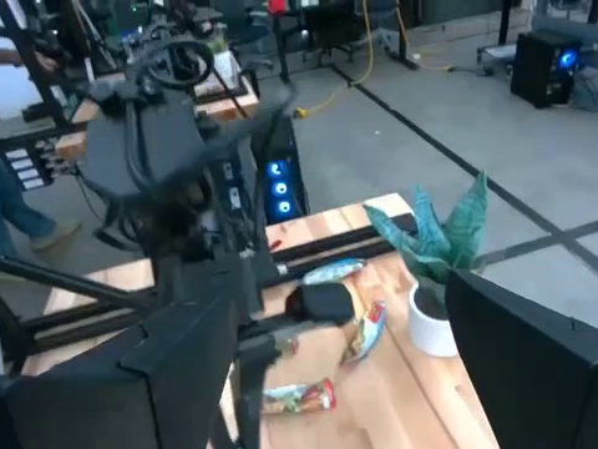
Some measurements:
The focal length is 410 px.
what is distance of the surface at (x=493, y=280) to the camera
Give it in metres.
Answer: It's about 1.781 m away.
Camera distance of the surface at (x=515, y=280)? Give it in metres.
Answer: Close to 1.762 m.
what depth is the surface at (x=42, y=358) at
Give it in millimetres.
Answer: The surface at (x=42, y=358) sits about 694 mm away.
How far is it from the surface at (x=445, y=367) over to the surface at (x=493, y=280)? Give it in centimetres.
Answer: It comes to 138.9 cm.
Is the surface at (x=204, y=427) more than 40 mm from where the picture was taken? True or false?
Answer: true
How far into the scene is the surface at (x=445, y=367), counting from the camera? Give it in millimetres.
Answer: The depth is 564 mm.
